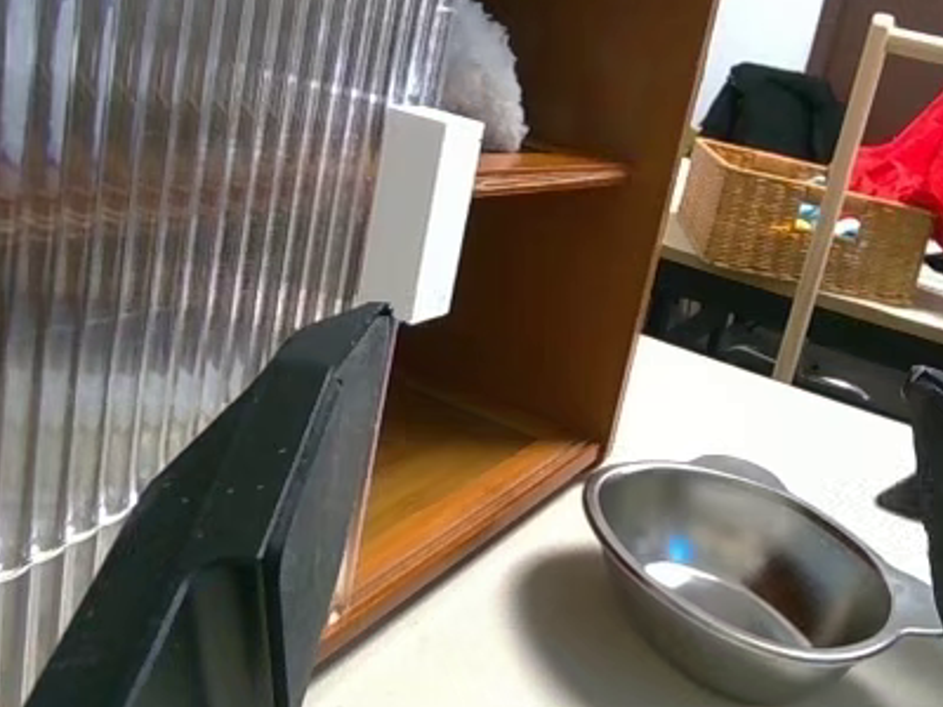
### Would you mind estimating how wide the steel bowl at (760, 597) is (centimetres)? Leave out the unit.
13.6

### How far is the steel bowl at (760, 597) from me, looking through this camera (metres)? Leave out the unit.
0.436

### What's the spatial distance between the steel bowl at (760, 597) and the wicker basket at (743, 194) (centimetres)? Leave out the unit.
75.9

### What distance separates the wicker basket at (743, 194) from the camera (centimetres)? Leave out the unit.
113.9

